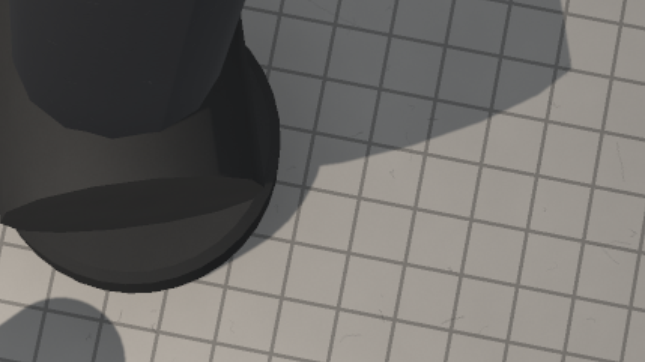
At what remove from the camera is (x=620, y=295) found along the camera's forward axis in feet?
2.640

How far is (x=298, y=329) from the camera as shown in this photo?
79.7cm

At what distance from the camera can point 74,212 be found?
25.79 inches

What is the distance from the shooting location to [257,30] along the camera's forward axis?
81.8 centimetres

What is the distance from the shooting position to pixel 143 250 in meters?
0.765

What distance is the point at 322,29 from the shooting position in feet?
2.687

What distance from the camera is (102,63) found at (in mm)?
537

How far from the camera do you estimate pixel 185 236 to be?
2.516 feet

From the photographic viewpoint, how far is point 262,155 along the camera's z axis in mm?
773
